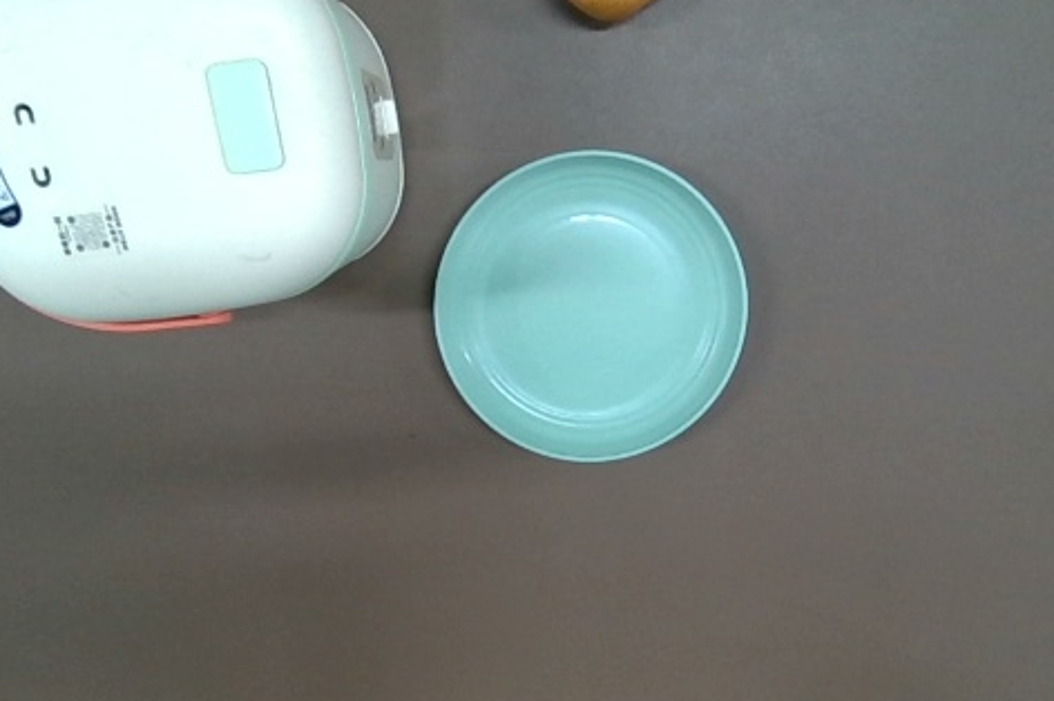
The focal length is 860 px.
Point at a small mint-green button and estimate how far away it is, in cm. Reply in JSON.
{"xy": [242, 94], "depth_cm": 35.6}
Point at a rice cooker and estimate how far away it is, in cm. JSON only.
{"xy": [157, 112], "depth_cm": 35.8}
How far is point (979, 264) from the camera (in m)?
0.552
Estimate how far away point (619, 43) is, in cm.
51.8
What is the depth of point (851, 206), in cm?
54.2
